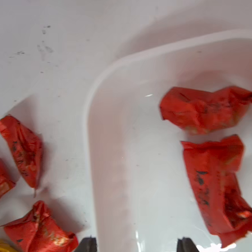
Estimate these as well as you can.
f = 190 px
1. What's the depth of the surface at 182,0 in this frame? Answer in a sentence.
The surface at 182,0 appears at a camera distance of 8 in.
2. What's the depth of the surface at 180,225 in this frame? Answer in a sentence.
The surface at 180,225 appears at a camera distance of 8 in.
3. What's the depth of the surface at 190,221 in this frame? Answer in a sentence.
The surface at 190,221 appears at a camera distance of 7 in.
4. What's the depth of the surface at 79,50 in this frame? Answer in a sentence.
The surface at 79,50 appears at a camera distance of 10 in.
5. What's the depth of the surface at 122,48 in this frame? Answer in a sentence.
The surface at 122,48 appears at a camera distance of 9 in.
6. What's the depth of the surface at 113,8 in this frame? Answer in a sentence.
The surface at 113,8 appears at a camera distance of 10 in.
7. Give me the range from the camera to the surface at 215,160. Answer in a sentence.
The depth at the surface at 215,160 is 6 in.
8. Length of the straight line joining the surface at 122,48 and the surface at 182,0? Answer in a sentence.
A string stretched from the surface at 122,48 to the surface at 182,0 would measure 3 in.
